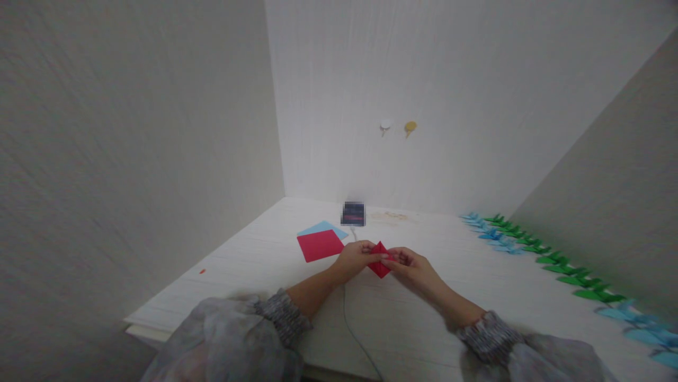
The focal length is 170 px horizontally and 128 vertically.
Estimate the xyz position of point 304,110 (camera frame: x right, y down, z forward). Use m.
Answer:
(-0.106, -0.316, 0.498)

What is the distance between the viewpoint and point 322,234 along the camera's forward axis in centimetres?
46.1

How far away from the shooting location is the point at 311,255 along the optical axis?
0.384 meters

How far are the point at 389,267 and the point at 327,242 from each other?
17.2cm

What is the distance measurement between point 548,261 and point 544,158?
0.384m

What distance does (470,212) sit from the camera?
2.019ft

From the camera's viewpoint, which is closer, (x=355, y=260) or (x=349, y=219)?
(x=355, y=260)

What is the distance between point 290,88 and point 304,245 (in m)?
0.574

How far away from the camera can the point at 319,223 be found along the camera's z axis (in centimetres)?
50.9

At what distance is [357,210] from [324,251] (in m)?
0.259

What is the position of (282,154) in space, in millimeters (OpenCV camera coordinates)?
(-205, -164, 592)

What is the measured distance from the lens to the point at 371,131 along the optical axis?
50.0 centimetres

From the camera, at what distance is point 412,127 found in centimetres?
48.0

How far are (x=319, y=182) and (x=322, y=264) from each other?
0.374 metres

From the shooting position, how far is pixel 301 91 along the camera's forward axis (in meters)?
0.471

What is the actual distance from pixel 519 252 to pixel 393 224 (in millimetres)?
335

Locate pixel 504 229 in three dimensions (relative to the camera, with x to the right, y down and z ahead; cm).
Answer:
(55.9, 18.1, 56.0)

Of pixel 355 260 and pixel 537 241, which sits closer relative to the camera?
pixel 355 260

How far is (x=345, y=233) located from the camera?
1.536 feet

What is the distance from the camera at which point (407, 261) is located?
335 mm
